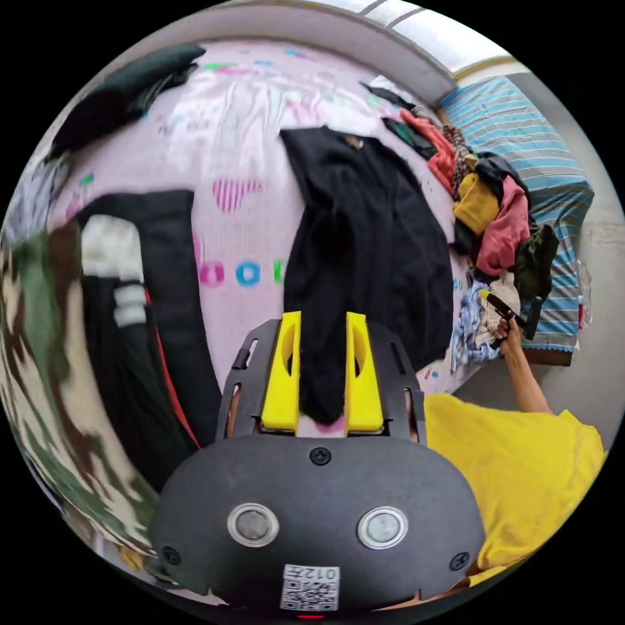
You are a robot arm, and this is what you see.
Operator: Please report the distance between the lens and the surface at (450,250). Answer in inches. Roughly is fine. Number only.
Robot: 20
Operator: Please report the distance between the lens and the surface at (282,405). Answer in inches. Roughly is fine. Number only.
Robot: 3
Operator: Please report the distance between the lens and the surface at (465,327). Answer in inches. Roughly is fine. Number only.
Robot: 20
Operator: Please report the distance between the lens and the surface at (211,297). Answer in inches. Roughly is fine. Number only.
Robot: 9
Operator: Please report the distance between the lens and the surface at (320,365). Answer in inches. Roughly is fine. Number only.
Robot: 11
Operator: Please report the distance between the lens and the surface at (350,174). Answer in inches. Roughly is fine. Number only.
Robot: 12
